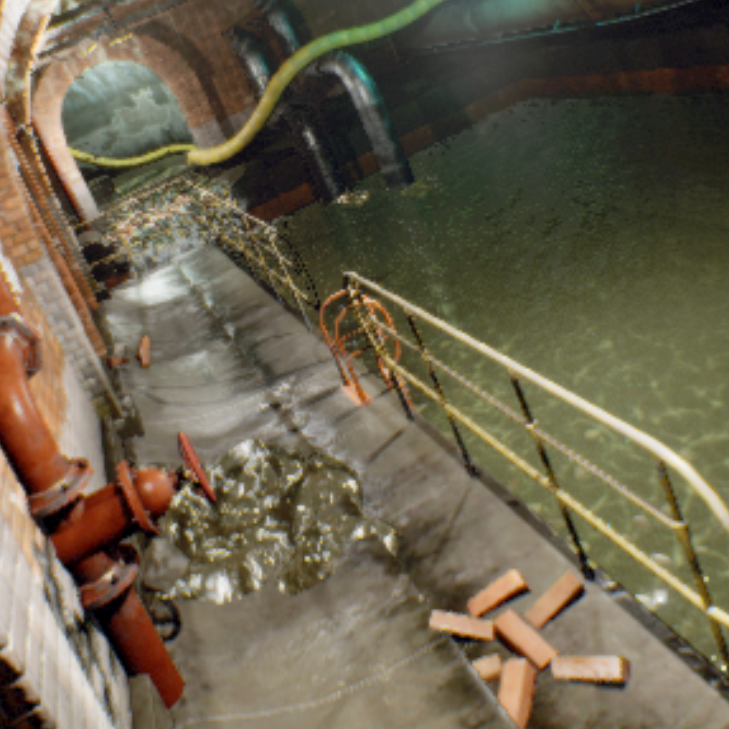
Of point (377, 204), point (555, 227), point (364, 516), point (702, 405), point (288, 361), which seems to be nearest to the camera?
point (364, 516)

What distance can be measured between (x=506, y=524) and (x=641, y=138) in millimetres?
15315

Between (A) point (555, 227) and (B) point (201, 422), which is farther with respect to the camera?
(A) point (555, 227)

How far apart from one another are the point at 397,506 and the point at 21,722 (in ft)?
12.1

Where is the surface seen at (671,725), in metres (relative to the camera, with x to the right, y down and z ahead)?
(1.22, 1.41, 3.76)

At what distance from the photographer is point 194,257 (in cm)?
1410

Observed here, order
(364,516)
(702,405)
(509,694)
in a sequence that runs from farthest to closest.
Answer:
(702,405), (364,516), (509,694)

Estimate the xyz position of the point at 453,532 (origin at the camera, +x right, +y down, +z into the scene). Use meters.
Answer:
(0.51, 0.96, 5.27)

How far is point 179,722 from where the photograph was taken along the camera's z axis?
4.07 metres

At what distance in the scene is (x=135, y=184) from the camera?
2797 centimetres

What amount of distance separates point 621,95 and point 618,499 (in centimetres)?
923

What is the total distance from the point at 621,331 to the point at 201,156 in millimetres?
10921

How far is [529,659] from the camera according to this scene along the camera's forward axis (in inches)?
167

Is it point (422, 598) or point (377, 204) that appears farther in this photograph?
point (377, 204)

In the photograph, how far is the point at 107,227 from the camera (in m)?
20.6

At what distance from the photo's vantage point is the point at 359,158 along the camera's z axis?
20.2m

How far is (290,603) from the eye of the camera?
496 cm

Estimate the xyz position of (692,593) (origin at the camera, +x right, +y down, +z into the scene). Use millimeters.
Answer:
(1252, 841, 3505)

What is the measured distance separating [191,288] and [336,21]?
12.4 metres

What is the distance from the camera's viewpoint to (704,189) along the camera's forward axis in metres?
17.3

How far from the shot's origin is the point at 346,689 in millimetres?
4300

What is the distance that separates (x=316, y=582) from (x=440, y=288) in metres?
14.1
